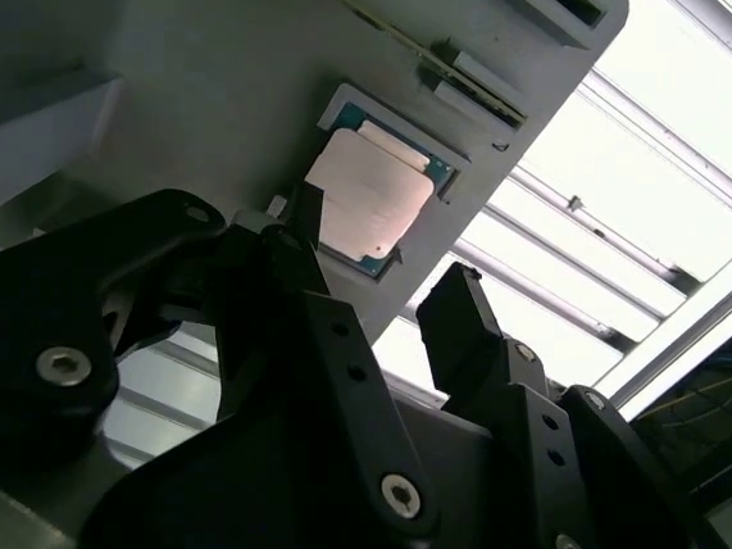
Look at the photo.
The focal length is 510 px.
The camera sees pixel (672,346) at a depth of 255 millimetres.
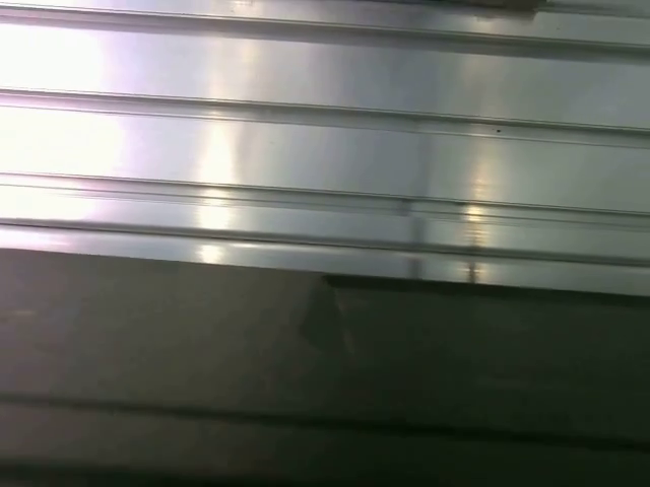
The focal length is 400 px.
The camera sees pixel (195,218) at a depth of 211 millimetres.
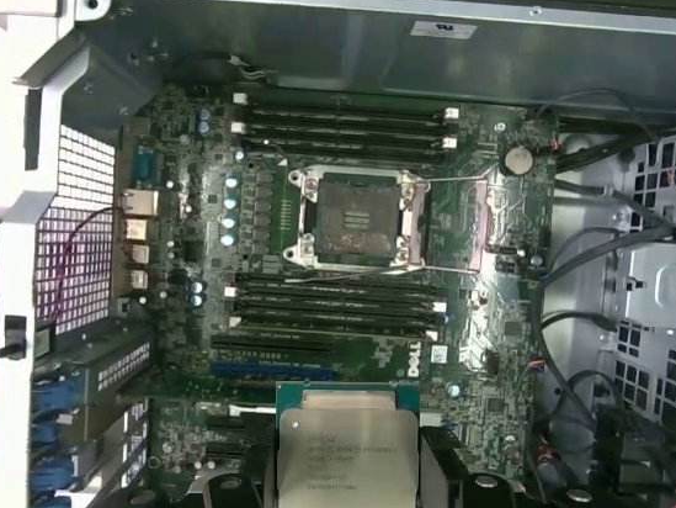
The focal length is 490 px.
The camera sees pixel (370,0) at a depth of 207 millimetres.
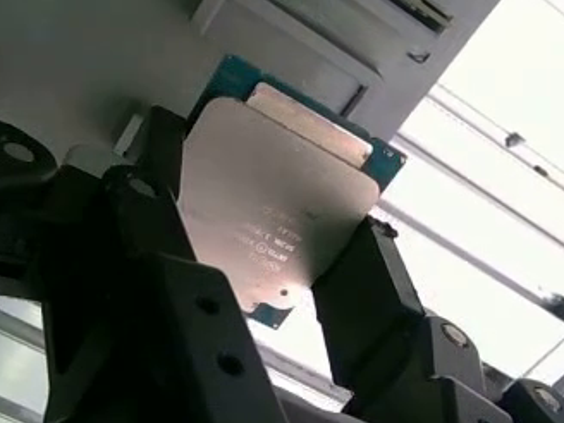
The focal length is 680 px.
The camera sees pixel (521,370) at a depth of 283 millimetres.
